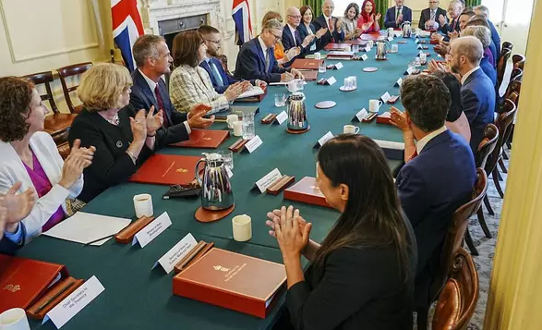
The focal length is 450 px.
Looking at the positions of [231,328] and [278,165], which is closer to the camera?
[231,328]

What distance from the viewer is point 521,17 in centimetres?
812

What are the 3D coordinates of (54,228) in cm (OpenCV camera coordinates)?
(-82, 24, 170)

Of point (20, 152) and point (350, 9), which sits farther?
point (350, 9)

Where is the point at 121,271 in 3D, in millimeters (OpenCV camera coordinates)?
(-471, 334, 1426)

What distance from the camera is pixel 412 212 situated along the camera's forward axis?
175 cm

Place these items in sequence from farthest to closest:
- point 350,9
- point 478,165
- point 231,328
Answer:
point 350,9 → point 478,165 → point 231,328

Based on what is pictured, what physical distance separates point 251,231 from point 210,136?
45.6 inches

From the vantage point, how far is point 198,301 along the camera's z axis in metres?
1.27

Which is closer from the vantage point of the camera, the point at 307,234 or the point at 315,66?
the point at 307,234

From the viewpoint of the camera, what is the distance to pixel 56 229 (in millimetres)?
1695

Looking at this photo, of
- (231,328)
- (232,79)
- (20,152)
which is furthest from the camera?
(232,79)

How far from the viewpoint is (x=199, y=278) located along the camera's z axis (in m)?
1.29

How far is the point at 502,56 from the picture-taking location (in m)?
4.87

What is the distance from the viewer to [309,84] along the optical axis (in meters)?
3.98

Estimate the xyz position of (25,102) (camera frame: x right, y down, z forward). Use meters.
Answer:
(-0.99, -0.25, 1.82)

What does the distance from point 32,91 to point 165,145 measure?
825mm

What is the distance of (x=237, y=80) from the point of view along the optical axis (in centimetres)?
438

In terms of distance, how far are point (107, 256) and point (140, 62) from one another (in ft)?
5.37

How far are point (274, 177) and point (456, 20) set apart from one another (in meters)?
6.07

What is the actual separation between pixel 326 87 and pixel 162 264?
2750 mm

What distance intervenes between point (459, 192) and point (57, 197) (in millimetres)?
1587

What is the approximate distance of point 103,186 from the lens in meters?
2.18
